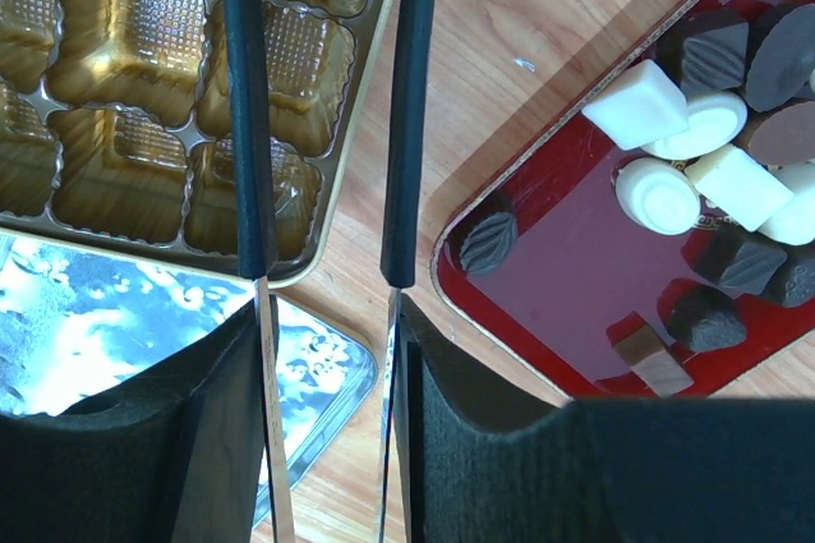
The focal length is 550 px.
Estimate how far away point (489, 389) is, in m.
0.082
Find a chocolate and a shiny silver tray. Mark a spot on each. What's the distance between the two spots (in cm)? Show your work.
Chocolate: pixel (790, 32), depth ≈ 18.9 cm
Shiny silver tray: pixel (70, 316), depth ≈ 25.9 cm
Gap across the image ≈ 30.6 cm
Depth gap = 25.9 − 18.9 = 7.0 cm
Distance = √(gap across the image² + depth gap²) = √(30.6² + 7.0²) = 31.4 cm
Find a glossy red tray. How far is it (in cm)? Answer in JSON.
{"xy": [590, 280], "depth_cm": 25.7}
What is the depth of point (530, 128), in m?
0.223
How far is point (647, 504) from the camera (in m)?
0.030
